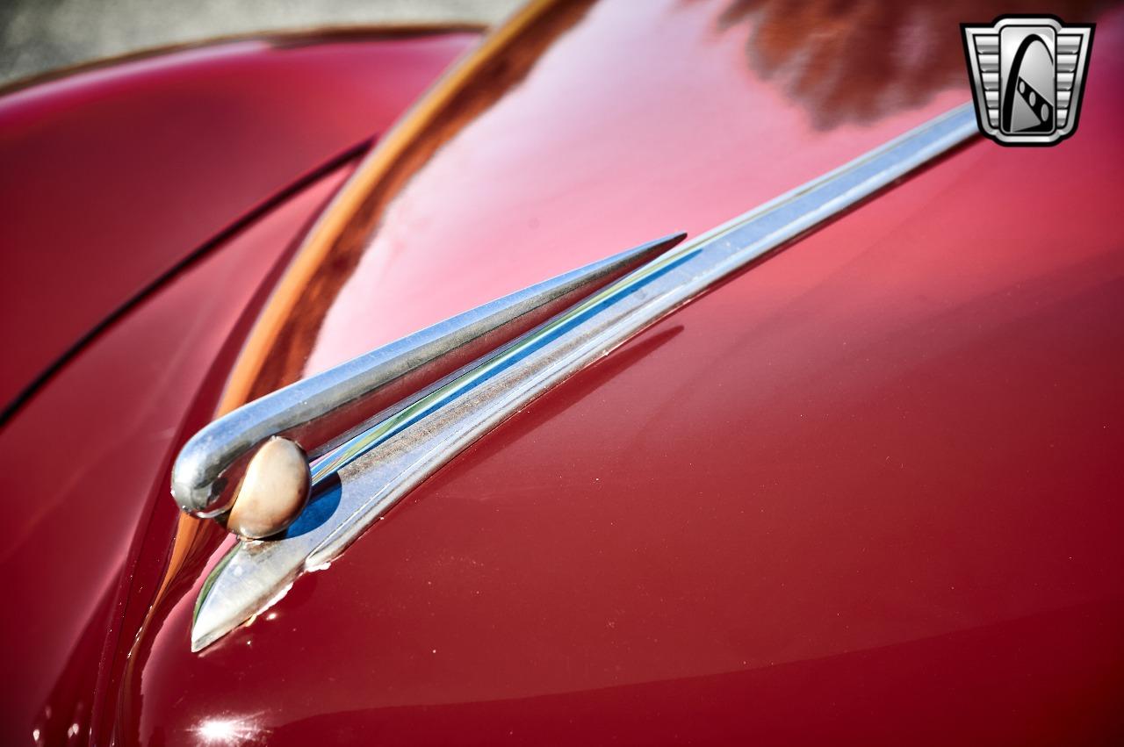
Query: Give me the depth of the chrome hood ornament. I need it in millimeters. A rough figure will do.
Result: 660 millimeters
